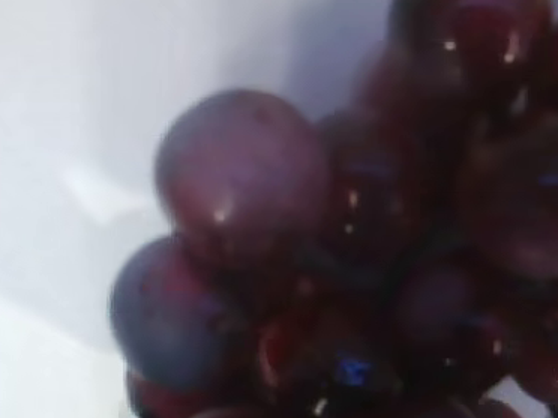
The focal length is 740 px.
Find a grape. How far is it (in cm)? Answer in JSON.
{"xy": [239, 167], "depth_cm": 6.8}
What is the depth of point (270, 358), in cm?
8.4
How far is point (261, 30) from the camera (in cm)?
11.0
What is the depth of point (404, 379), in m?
0.09
